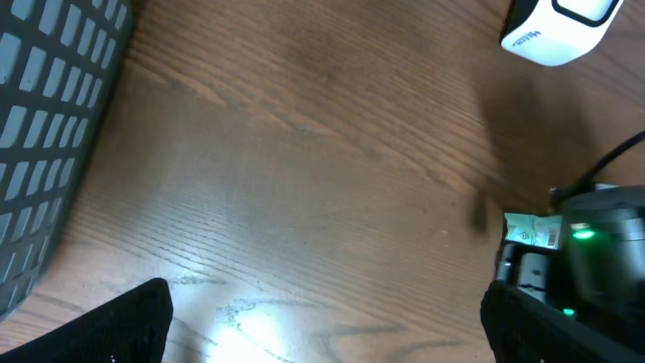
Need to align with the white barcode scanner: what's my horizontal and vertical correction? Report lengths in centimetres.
25.2 centimeters to the right and 6.7 centimeters up in the gripper's own frame.

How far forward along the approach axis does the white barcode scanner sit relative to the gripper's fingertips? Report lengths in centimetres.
Something like 31.8 centimeters.

